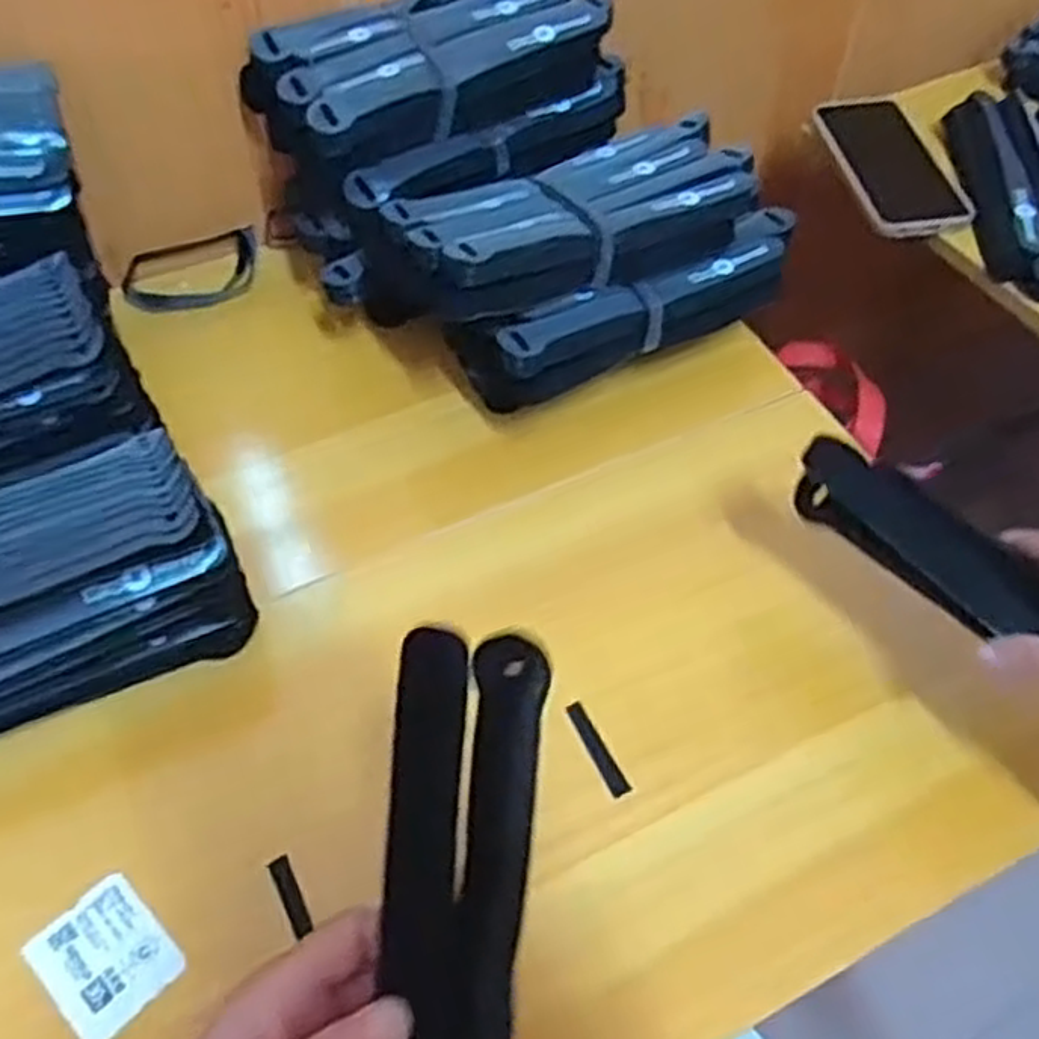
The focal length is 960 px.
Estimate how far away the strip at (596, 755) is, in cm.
48.7
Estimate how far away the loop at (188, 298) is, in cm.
68.4
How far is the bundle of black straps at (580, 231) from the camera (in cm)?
58.9
